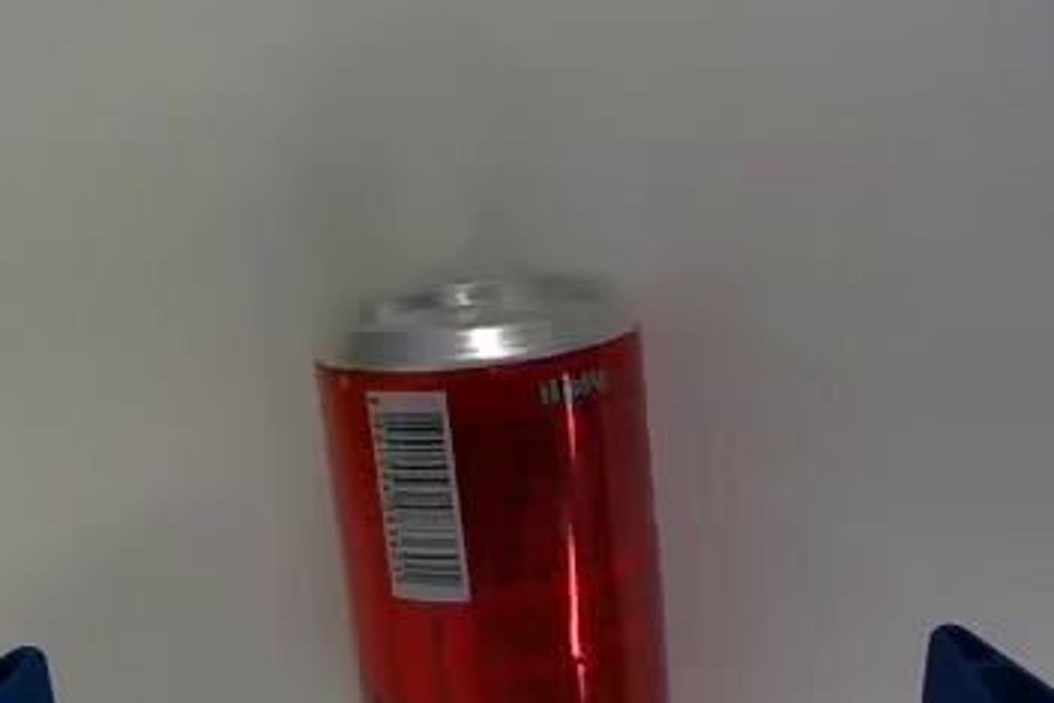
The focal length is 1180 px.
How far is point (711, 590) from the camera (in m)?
0.22
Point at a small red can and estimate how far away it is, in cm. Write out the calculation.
Location: (507, 632)
Edges: (354, 636), (662, 609)
Span in the image = √((662 - 354)² + (636 - 609)²) = 309 px
Physical span ≈ 5.0 cm
Depth = focal length × physical span / span in the image = 1180 × 5.0 / 309 = 19.1 cm
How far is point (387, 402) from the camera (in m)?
0.17
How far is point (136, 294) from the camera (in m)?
0.23
